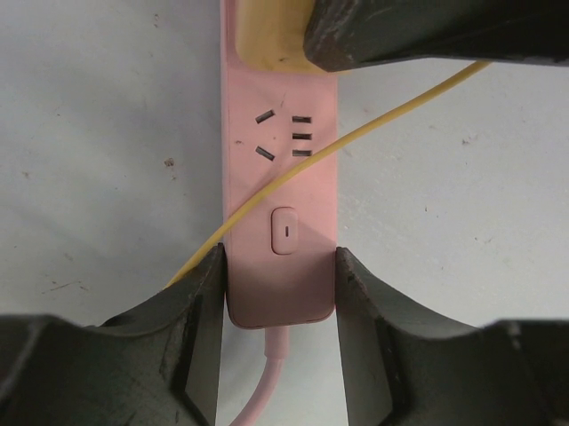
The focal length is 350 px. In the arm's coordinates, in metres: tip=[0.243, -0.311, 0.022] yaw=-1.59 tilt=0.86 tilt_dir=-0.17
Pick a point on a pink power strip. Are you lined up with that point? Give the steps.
Pink power strip: at (279, 115)
Spot straight below the gripper: (283, 256)
Offset right in the image ~ -0.003 m
Offset up in the image ~ 0.057 m
Image right, in the arm's axes = (cos(yaw), sin(yaw)) = (cos(-1.59), sin(-1.59)) = (-0.019, -1.000)
Image up, in the arm's axes = (-sin(yaw), cos(yaw)) = (1.000, -0.019)
Move = offset right * image right + offset up * image up = -0.003 * (-0.019, -1.000) + 0.057 * (1.000, -0.019) = (0.057, 0.002) m
Goal = tip + move = (0.243, -0.311) + (0.057, 0.002) = (0.300, -0.309) m
Distance to move = sqrt(0.057**2 + 0.002**2) = 0.057 m
Lined up (within 0.02 m)? 0.057 >= 0.02, so no
